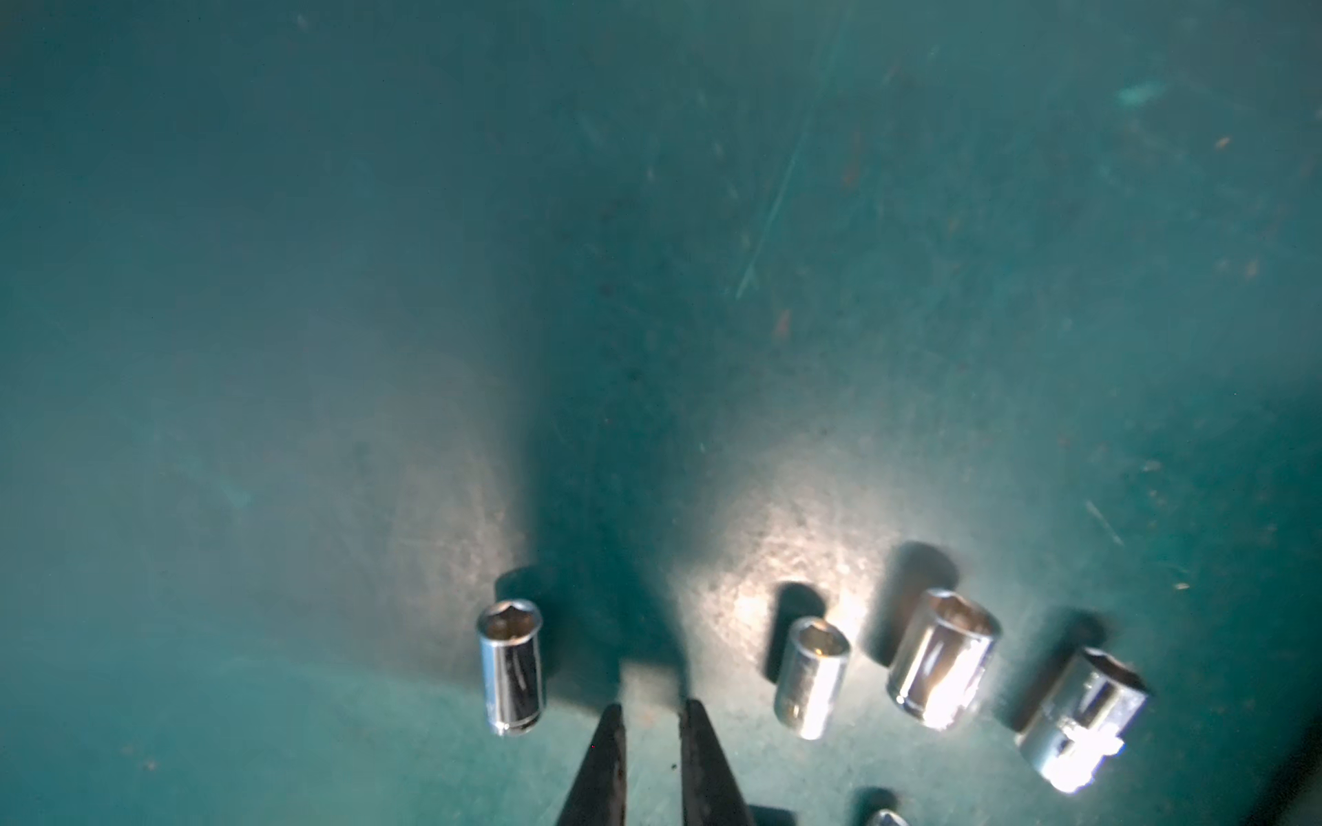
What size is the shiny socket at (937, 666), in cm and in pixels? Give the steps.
Actual span: about 2.3 cm
Edge pixels: (917, 719), (965, 599)
Apparent span = sqrt((965 - 917)^2 + (719 - 599)^2) = 129 px
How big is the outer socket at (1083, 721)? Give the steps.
Actual span: about 2.7 cm
Edge pixels: (1045, 778), (1122, 664)
Apparent span = sqrt((1122 - 1045)^2 + (778 - 664)^2) = 138 px
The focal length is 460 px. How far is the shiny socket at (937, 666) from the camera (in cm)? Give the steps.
Depth = focal length * actual span / apparent span = 460 * 2.3 / 129 = 8.2 cm
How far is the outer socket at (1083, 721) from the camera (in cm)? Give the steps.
Depth = focal length * actual span / apparent span = 460 * 2.7 / 138 = 9.0 cm
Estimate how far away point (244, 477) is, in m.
0.08
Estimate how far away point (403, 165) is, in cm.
6.2
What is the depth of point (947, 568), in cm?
8.7
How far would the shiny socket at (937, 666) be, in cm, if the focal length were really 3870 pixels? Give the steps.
Depth = focal length * actual span / apparent span = 3870 * 2.3 / 129 = 69.0 cm
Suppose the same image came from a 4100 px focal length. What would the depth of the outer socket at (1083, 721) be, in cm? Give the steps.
Depth = focal length * actual span / apparent span = 4100 * 2.7 / 138 = 80.2 cm
